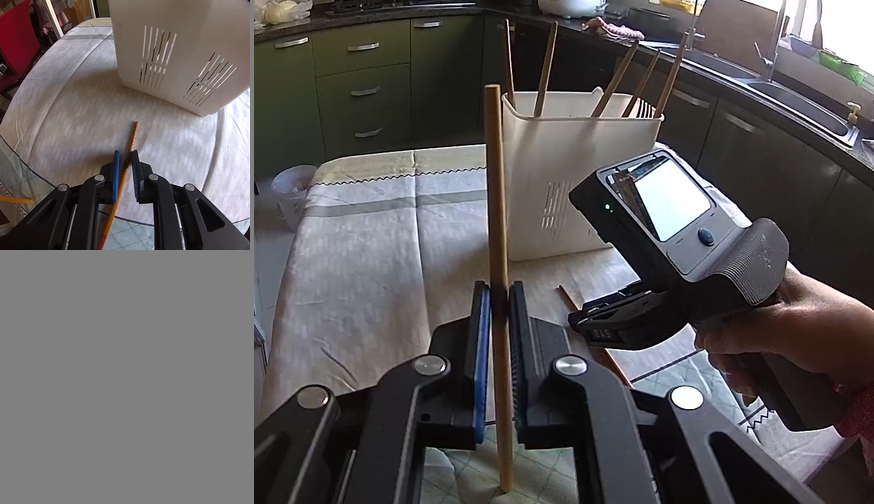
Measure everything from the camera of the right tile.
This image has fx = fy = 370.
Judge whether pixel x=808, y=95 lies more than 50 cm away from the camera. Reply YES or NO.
YES
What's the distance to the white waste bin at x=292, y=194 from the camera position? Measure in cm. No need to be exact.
116
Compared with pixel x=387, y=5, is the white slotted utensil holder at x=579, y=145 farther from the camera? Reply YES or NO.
NO
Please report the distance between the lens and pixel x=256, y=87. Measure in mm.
1052
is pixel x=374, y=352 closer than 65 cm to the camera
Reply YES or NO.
YES
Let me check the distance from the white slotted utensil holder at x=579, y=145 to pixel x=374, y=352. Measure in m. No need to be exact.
0.24
